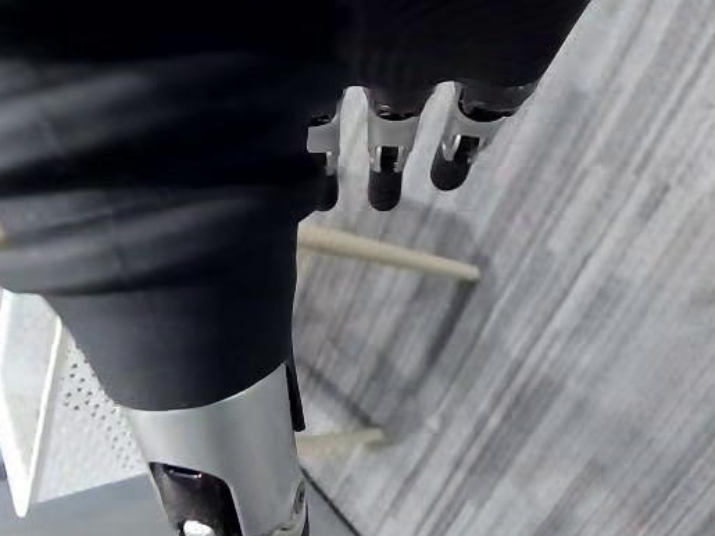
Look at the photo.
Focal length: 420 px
**Could you tell me how far apart the spot at pixel x=107, y=378 and the spot at pixel x=528, y=495 really are, in meters?**
about 0.712 m

**Could you tell me how far apart the spot at pixel x=624, y=6 and the spot at pixel x=554, y=103 really are, in meters?**
about 0.144 m

**Could you tell me how far apart the spot at pixel x=440, y=300 and the spot at pixel x=490, y=117 really are, in meters?**
about 0.620 m

**Which one's nearer, the spot at pixel x=107, y=378 or the spot at pixel x=554, y=103?**
the spot at pixel x=107, y=378

**Depth of the spot at pixel x=111, y=318 from the viewer, in meters?**
about 0.063 m

**The spot at pixel x=528, y=495 closer than the spot at pixel x=490, y=117? Answer yes or no.**
no

